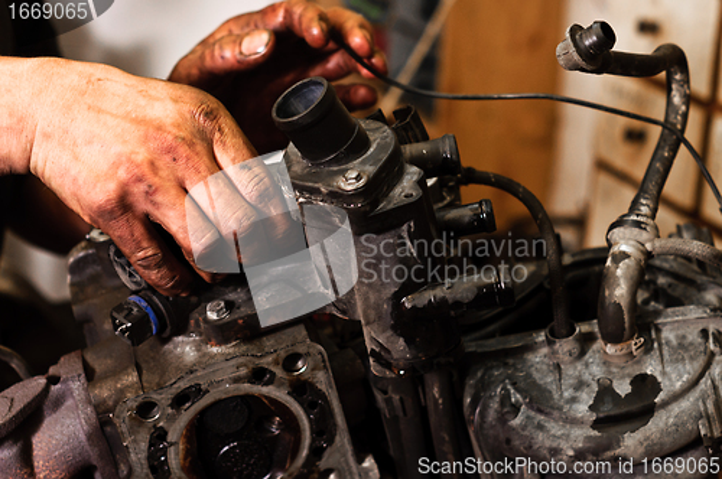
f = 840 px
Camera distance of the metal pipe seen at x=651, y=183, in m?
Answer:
roughly 0.584 meters
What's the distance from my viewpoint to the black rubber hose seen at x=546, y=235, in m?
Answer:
roughly 0.559 meters
